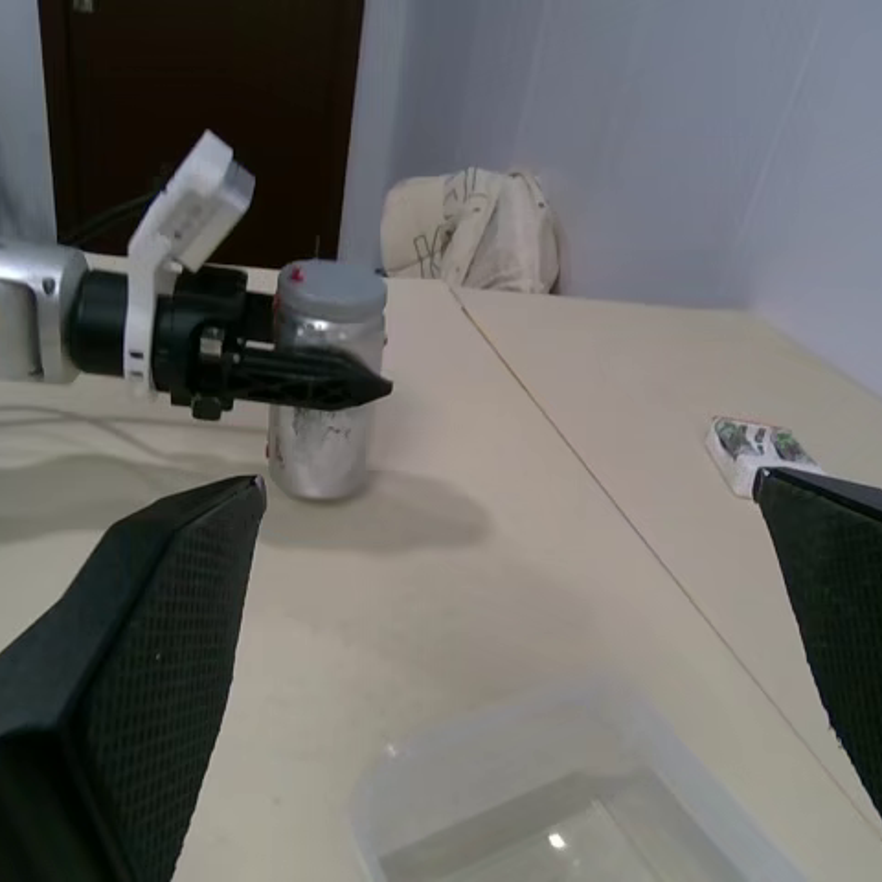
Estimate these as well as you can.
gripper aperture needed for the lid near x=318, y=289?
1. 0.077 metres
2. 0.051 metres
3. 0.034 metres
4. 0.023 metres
2
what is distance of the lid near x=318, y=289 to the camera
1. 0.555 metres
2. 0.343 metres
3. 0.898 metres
2
